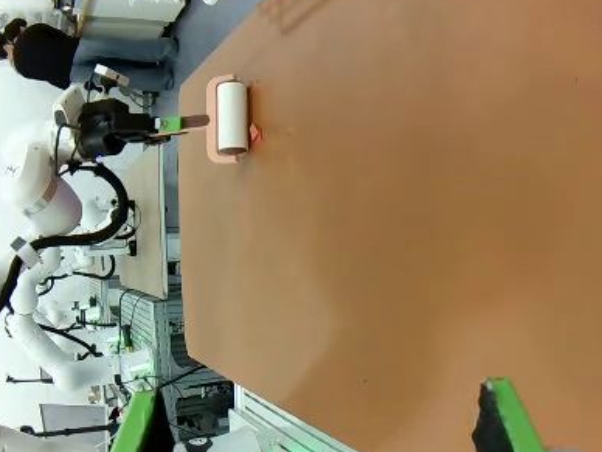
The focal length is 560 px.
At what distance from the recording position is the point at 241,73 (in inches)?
39.31

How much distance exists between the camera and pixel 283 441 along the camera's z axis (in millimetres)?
920

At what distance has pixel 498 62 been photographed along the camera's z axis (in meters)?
0.413

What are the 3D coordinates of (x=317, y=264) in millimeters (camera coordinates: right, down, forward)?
(20, 49, 705)

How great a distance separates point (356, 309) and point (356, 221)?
3.86 inches

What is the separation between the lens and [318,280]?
70.4 cm

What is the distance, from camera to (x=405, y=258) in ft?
1.737

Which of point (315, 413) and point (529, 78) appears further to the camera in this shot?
point (315, 413)

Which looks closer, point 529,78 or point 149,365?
point 529,78

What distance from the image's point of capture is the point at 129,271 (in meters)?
2.350

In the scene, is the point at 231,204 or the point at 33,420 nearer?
the point at 231,204

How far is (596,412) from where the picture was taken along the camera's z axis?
0.322m

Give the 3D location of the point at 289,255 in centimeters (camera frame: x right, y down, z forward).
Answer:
(-1.7, 4.1, 79.0)

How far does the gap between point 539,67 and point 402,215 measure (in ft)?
0.686

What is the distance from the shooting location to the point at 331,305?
2.208 ft

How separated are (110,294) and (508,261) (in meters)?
2.462

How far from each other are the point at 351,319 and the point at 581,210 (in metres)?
0.332

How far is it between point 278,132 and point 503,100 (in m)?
0.465

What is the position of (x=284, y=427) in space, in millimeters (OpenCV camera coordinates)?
(-30, 344, 920)

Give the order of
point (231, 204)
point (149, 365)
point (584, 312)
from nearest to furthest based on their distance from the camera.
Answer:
point (584, 312)
point (231, 204)
point (149, 365)

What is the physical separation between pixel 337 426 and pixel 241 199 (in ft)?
1.532

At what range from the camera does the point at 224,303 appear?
1070 mm

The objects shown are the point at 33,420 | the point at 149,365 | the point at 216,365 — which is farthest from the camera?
the point at 33,420
